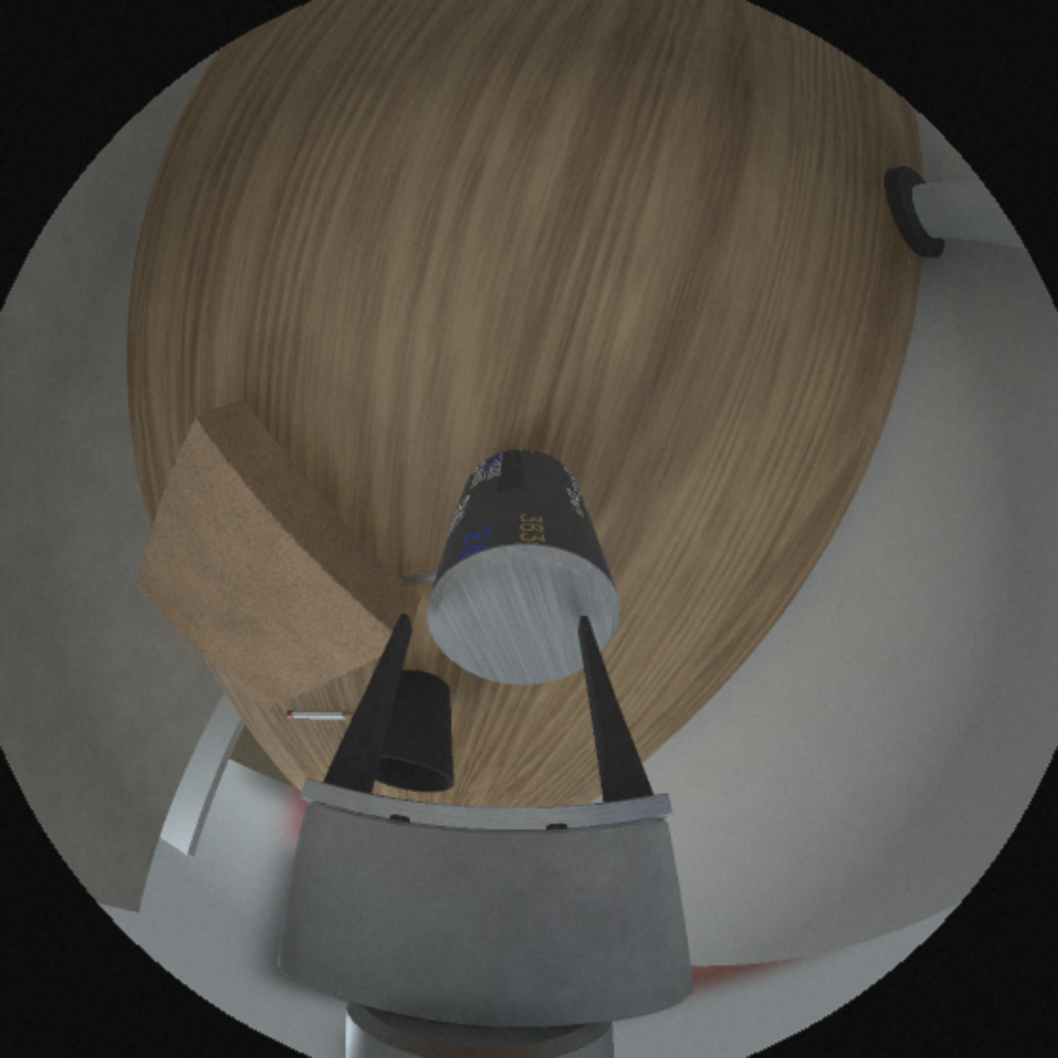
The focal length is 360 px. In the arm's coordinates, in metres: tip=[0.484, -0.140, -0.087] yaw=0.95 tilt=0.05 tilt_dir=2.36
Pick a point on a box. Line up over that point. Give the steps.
Box: pixel (265, 565)
Where the gripper would land: (493, 620)
Gap right in the picture ≈ -0.155 m
Gap up in the picture ≈ -0.025 m, after correcting for the viewing angle (in raw pixels, the point is above the landing spot)
Picture right, in the arm's axes = (cos(yaw), sin(yaw)) = (cos(0.95), sin(0.95)) = (0.582, 0.813)
Picture up, in the arm's axes = (-sin(yaw), cos(yaw)) = (-0.813, 0.582)
Move = gap right × picture right + gap up × picture up = -0.155 × (0.582, 0.813) + (-0.025) × (-0.813, 0.582) = (-0.070, -0.141) m
Goal = tip + move = (0.484, -0.140) + (-0.070, -0.141) = (0.414, -0.281) m
Distance to move = √((-0.070)² + (-0.141)²) = 0.157 m
Lined up already (within 0.02 m)? 0.157 ≥ 0.02, so no
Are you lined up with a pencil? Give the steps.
Pencil: pixel (318, 713)
Where the gripper would land: (493, 620)
Gap right in the picture ≈ -0.247 m
Gap up in the picture ≈ -0.291 m
Picture right, in the arm's axes = (cos(yaw), sin(yaw)) = (cos(0.95), sin(0.95)) = (0.582, 0.813)
Picture up, in the arm's axes = (-sin(yaw), cos(yaw)) = (-0.813, 0.582)
Move = gap right × picture right + gap up × picture up = -0.247 × (0.582, 0.813) + (-0.291) × (-0.813, 0.582) = (0.093, -0.370) m
Goal = tip + move = (0.484, -0.140) + (0.093, -0.370) = (0.577, -0.510) m
Distance to move = √(0.093² + (-0.370)²) = 0.382 m
Lined up (within 0.02 m)? 0.382 ≥ 0.02, so no
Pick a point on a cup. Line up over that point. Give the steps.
Cup: pixel (418, 735)
Where the gripper would land: (493, 620)
Gap right in the picture ≈ -0.072 m
Gap up in the picture ≈ -0.174 m
Picture right, in the arm's axes = (cos(yaw), sin(yaw)) = (cos(0.95), sin(0.95)) = (0.582, 0.813)
Picture up, in the arm's axes = (-sin(yaw), cos(yaw)) = (-0.813, 0.582)
Move = gap right × picture right + gap up × picture up = -0.072 × (0.582, 0.813) + (-0.174) × (-0.813, 0.582) = (0.100, -0.160) m
Goal = tip + move = (0.484, -0.140) + (0.100, -0.160) = (0.584, -0.300) m
Distance to move = √(0.100² + (-0.160)²) = 0.189 m
Lined up already (within 0.02 m)? 0.189 ≥ 0.02, so no
